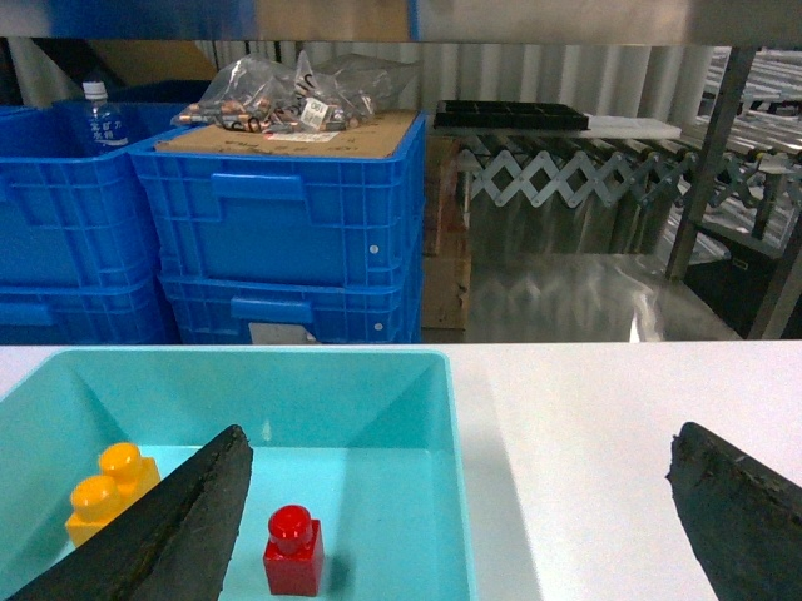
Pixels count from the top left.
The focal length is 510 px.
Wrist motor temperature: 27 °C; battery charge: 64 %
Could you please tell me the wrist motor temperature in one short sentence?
The wrist motor temperature is 27 °C.
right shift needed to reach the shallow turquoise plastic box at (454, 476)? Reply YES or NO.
YES
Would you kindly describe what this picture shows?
A turquoise bin holding a red piece and yellow pieces sits on a white surface between dark gripper fingers, with blue crates and metal equipment behind it.
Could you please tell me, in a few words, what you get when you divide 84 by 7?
It is twelve
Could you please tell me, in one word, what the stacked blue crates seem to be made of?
Plastic
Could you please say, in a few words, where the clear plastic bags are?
On top of the blue crates
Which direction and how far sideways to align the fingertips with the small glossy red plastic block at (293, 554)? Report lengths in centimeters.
left: 8.0 cm
